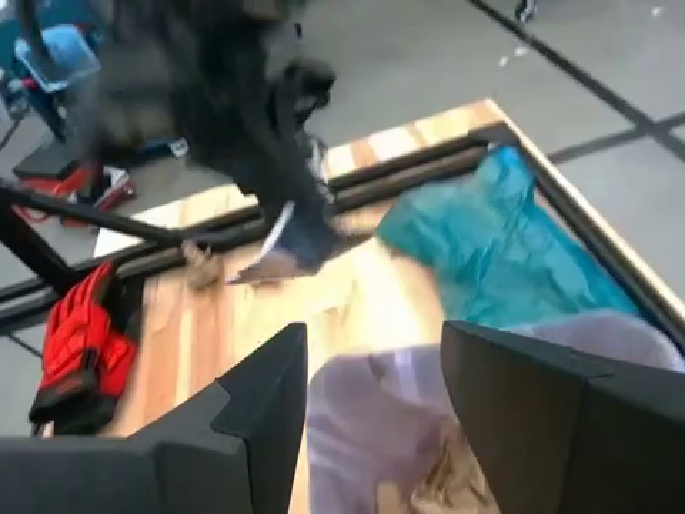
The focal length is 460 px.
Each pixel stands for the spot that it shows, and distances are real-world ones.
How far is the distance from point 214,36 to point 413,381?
0.22 metres

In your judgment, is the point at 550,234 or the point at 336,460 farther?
the point at 550,234

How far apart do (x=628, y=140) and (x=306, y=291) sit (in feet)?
5.72

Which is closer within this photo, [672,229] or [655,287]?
[655,287]

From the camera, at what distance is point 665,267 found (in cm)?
140.7

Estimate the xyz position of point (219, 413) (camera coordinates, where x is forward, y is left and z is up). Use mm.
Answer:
(65, 18, -22)

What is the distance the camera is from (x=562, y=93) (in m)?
2.14

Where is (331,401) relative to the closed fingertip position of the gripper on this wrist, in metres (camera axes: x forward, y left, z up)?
(0.159, 0.014, -0.065)

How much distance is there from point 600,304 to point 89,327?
60.8cm

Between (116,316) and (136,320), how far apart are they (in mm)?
32

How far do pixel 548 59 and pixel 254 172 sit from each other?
255.6cm

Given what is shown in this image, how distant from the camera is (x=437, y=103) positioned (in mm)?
2332

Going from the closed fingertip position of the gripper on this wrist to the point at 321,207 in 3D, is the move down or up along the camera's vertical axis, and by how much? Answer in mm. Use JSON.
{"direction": "up", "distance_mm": 48}

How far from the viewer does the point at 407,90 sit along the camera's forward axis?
2.48 meters

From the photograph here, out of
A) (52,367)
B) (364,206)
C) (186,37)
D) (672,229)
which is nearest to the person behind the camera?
(186,37)

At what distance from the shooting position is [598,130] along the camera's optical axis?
1912 mm

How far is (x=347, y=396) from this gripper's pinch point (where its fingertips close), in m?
0.17

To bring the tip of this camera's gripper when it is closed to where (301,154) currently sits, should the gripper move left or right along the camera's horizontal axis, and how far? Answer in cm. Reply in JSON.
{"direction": "left", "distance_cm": 3.2}

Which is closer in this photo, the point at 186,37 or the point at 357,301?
the point at 186,37

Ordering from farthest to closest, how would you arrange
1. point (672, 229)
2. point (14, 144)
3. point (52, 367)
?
point (14, 144)
point (672, 229)
point (52, 367)

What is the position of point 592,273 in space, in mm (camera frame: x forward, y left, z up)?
(531, -285, -19)

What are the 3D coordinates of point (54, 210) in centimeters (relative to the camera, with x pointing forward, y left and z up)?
(62.3, 39.7, 6.4)

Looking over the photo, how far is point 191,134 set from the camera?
0.25 metres

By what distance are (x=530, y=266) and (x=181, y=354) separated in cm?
45.9

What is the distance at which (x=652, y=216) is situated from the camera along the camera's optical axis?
1.55 meters

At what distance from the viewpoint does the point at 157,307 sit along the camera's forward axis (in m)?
0.69

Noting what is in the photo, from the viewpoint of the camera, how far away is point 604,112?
6.501 ft
